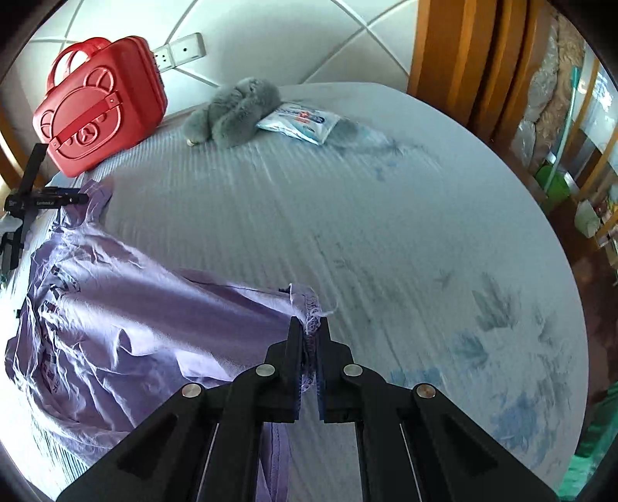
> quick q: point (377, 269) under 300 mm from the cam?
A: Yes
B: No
A: Yes
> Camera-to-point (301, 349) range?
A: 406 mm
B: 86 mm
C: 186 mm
B: 86 mm
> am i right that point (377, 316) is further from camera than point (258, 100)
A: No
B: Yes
A: No
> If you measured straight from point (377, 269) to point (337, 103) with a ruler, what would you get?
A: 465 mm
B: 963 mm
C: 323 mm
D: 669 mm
C: 323 mm
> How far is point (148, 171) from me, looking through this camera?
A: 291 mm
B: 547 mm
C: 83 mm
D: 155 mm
A: 291 mm
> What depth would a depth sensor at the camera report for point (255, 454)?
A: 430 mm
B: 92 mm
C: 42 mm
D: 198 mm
C: 42 mm
